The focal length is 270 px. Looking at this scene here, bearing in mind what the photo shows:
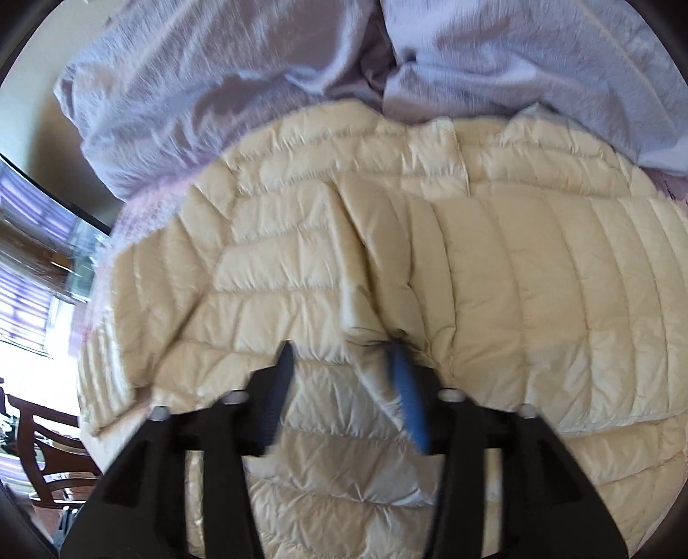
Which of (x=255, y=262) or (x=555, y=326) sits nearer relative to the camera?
(x=555, y=326)

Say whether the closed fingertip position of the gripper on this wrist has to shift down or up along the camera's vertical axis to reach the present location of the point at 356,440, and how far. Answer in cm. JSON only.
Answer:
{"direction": "down", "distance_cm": 5.1}

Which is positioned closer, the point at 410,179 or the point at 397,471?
the point at 397,471

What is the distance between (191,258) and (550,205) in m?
0.310

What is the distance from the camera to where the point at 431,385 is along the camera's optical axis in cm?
8.3

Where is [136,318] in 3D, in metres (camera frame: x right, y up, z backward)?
(-0.205, -0.039, -0.201)

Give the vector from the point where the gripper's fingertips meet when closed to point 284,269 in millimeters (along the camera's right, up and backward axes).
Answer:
(-42, 44, -51)

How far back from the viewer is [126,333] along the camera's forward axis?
193mm

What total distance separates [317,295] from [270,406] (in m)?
0.096

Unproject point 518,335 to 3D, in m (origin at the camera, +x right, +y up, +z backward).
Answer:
(0.106, -0.034, -0.133)

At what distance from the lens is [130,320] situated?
0.200 metres

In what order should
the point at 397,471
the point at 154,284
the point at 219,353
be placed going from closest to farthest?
the point at 397,471 → the point at 219,353 → the point at 154,284

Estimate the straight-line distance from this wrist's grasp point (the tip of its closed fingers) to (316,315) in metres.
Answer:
0.040

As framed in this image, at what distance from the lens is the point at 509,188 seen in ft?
0.528

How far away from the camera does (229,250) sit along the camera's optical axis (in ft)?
0.681

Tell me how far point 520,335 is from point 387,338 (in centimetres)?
9.1

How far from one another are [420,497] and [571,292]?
157 mm

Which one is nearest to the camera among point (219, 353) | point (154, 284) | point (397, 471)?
point (397, 471)

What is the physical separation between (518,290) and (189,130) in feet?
1.227

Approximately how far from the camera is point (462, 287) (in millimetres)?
153

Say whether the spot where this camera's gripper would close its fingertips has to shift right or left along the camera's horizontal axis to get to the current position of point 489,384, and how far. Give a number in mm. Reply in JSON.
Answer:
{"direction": "right", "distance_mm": 83}

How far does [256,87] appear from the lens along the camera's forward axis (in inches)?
8.85

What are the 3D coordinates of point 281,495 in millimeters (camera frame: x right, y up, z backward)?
(-36, -126, -114)

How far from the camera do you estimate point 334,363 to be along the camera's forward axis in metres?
0.148

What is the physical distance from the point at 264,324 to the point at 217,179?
16.6 centimetres

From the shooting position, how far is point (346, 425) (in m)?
0.130

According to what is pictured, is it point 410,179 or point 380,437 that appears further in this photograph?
point 410,179
